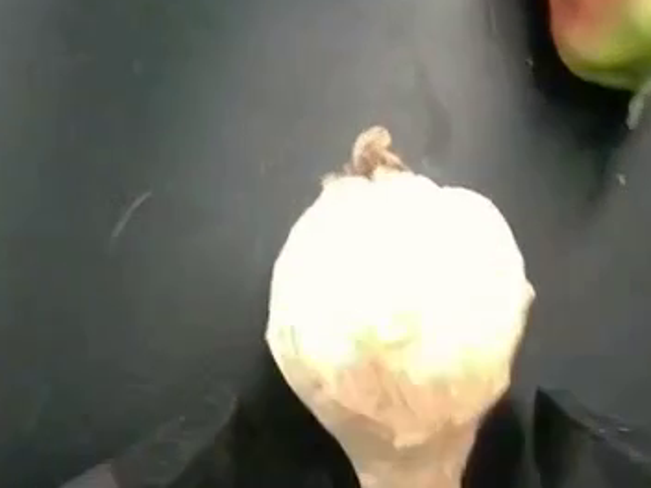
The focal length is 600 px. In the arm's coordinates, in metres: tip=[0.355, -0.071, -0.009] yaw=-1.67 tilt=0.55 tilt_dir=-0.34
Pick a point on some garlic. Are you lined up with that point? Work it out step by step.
Garlic: pixel (400, 287)
Going straight down, the gripper lands at: (393, 413)
Offset right in the image ≈ -0.008 m
Offset up in the image ≈ 0.014 m
Image right, in the arm's axes = (cos(yaw), sin(yaw)) = (cos(-1.67), sin(-1.67)) = (-0.099, -0.995)
Image up, in the arm's axes = (-sin(yaw), cos(yaw)) = (0.995, -0.099)
Move = offset right · image right + offset up · image up = -0.008 · (-0.099, -0.995) + 0.014 · (0.995, -0.099) = (0.015, 0.007) m
New position = tip + move = (0.355, -0.071) + (0.015, 0.007) = (0.370, -0.064) m
Length of the move = √(0.015² + 0.007²) = 0.017 m
Lined up (within 0.02 m)? 0.017 < 0.02, so yes
